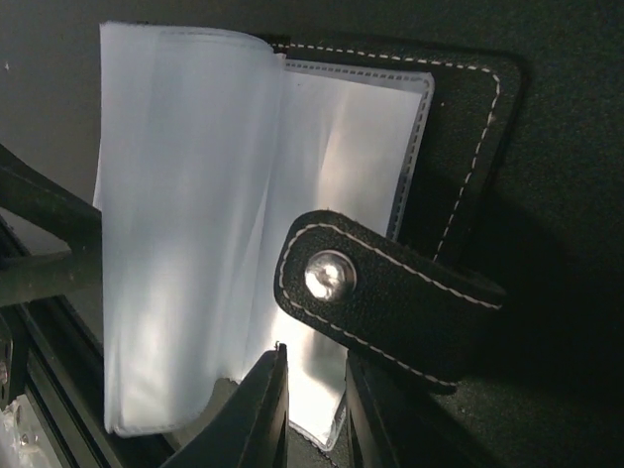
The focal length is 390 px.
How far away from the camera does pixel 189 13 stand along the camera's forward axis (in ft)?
0.463

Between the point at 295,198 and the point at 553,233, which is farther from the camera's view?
the point at 295,198

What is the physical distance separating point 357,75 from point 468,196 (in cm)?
3.9

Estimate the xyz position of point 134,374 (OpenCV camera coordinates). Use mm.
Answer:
(-49, 38, 105)

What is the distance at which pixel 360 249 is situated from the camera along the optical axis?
0.228 feet

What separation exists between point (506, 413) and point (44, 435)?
28.5 centimetres

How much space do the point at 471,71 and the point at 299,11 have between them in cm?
5.5

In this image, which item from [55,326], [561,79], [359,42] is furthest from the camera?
[55,326]

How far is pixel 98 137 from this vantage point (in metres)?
0.190

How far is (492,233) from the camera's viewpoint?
0.263 ft

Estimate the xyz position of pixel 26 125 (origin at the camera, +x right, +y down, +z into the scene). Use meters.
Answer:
(-0.194, -0.074, 0.258)

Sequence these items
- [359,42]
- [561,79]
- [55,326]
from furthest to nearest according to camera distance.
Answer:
[55,326], [359,42], [561,79]

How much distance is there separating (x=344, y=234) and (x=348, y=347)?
0.071 feet

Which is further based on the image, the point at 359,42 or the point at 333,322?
the point at 359,42

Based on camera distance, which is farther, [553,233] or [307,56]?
[307,56]

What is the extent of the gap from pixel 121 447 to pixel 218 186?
158 millimetres

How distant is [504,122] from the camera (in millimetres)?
77

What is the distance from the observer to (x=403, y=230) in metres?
0.090

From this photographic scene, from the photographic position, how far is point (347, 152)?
93mm

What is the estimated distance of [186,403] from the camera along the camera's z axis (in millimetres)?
109

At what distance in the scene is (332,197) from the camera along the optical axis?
9.6 cm

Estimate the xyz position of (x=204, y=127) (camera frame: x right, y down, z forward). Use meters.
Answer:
(-0.026, -0.026, 0.095)
